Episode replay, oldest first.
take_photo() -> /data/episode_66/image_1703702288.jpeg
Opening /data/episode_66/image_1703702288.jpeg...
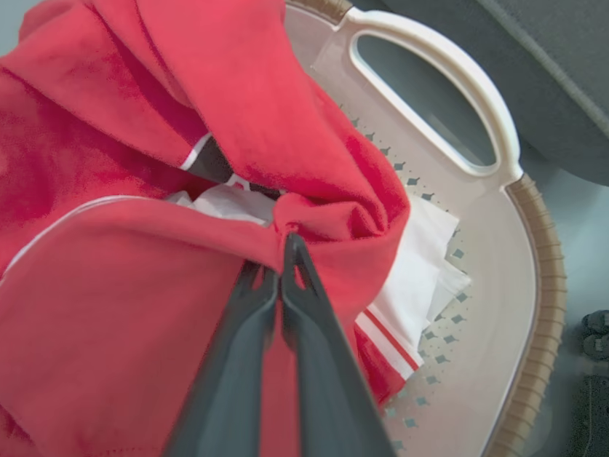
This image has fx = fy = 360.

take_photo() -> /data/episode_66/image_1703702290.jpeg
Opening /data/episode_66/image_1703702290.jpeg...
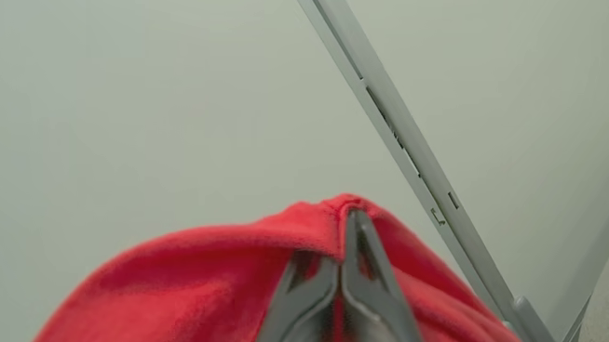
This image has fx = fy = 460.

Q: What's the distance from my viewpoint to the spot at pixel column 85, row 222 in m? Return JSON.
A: {"result_m": 0.473}
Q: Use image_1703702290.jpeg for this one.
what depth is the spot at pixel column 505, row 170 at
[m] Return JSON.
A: {"result_m": 0.869}
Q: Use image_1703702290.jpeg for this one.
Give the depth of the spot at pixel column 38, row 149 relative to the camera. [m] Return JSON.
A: {"result_m": 0.463}
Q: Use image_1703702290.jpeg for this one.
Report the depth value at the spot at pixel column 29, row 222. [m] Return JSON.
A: {"result_m": 0.446}
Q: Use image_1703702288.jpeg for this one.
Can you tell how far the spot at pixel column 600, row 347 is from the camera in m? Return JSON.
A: {"result_m": 0.224}
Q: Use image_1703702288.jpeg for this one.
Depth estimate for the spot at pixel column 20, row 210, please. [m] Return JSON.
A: {"result_m": 0.131}
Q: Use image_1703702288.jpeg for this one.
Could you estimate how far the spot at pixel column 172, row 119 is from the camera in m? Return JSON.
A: {"result_m": 0.132}
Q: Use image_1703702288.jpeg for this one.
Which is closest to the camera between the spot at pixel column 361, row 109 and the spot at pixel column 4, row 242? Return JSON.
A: {"result": "spot at pixel column 4, row 242"}
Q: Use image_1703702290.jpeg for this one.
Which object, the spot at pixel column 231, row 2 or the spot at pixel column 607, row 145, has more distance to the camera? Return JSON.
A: {"result": "spot at pixel column 607, row 145"}
